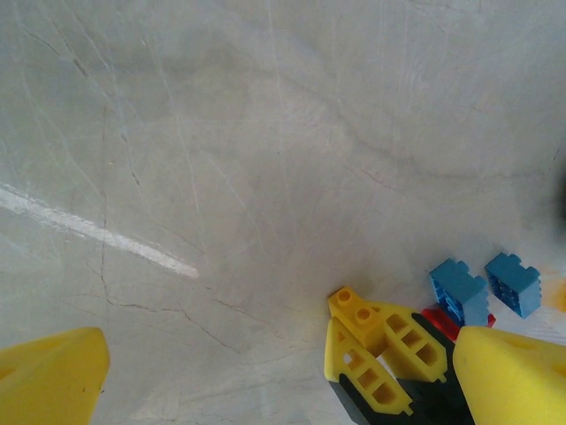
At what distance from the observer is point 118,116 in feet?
0.362

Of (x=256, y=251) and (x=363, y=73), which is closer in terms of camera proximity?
(x=363, y=73)

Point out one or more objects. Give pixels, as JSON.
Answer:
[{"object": "red brick", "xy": [439, 320]}]

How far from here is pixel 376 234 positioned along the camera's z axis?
20.0cm

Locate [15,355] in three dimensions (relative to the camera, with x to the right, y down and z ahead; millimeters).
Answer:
(-56, 30, 73)

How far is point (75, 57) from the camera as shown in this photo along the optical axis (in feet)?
0.319

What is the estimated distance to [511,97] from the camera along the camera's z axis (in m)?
0.182

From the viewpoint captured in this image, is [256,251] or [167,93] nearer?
[167,93]

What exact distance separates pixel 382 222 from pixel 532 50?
4.37 inches

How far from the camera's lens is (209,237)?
6.00 inches

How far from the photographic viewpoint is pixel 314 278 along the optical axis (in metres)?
0.200

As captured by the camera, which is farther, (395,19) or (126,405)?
(126,405)

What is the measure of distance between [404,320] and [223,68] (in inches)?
6.78

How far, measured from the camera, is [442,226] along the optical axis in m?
0.225

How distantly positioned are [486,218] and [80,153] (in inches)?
9.79

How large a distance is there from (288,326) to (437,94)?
153 millimetres

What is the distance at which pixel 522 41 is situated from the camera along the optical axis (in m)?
0.163

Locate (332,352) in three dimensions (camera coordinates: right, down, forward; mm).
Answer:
(32, 81, 203)
